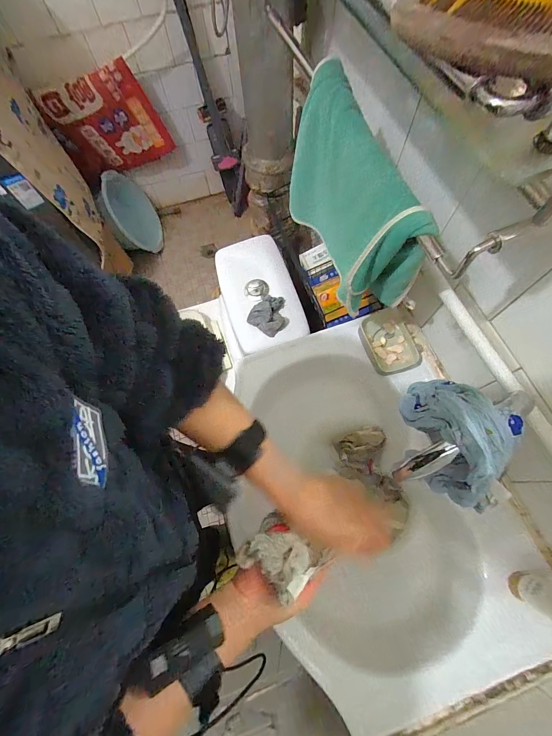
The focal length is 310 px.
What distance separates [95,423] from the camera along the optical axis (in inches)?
8.48

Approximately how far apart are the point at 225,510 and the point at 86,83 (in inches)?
65.30

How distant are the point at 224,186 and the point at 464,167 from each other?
157.8 cm

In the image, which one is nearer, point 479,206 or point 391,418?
point 479,206

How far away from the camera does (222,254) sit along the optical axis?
922 mm

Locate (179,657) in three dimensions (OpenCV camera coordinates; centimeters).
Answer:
(-8.3, 24.7, 26.0)

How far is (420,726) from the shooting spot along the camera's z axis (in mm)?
416

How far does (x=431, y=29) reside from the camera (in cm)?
15.7

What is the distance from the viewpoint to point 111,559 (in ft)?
0.657

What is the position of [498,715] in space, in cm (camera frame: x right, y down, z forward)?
(29.1, 45.5, 40.0)

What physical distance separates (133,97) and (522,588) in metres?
1.944

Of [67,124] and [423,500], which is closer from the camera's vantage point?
[423,500]

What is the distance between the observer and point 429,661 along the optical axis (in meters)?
0.450

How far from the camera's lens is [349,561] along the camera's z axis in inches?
23.37

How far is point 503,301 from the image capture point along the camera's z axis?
41.5cm

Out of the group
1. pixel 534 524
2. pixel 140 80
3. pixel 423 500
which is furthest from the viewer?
pixel 140 80

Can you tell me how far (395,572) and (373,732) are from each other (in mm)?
208

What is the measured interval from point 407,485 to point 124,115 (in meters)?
1.737

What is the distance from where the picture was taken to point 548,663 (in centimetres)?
43.5

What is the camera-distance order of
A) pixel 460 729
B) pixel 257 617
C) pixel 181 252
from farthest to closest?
pixel 181 252
pixel 460 729
pixel 257 617

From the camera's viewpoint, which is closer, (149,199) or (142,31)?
(142,31)

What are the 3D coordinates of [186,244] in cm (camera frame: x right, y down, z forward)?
(-51.3, -70.8, 175.1)

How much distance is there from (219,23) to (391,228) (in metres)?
1.449
